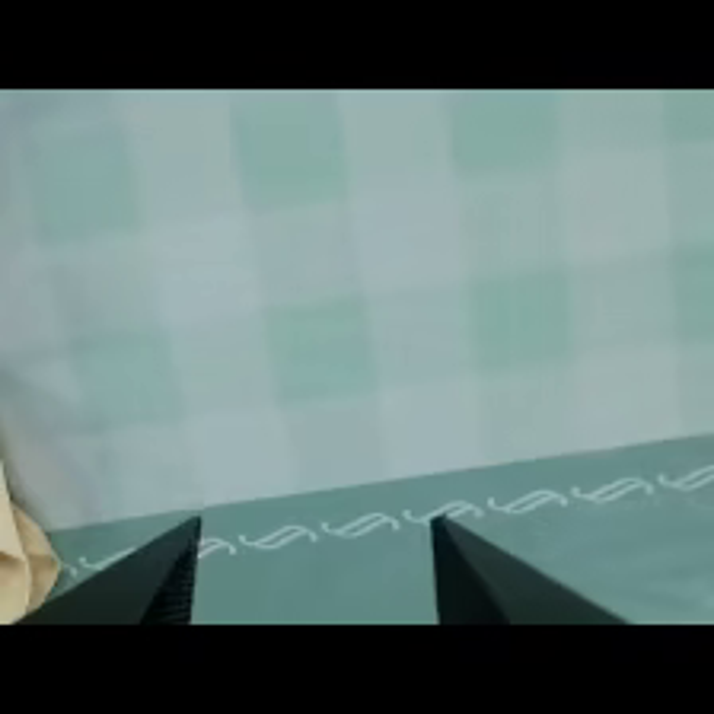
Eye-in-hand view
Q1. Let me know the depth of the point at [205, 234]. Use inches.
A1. 11.8 in

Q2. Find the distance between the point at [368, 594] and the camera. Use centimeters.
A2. 33.5 cm

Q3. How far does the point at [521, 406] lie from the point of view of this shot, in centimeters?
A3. 31.5 cm

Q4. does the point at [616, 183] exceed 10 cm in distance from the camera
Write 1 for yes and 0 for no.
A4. 1

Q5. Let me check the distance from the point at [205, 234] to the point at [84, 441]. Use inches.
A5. 4.1 in

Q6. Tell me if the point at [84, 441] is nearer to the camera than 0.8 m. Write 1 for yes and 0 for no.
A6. 1

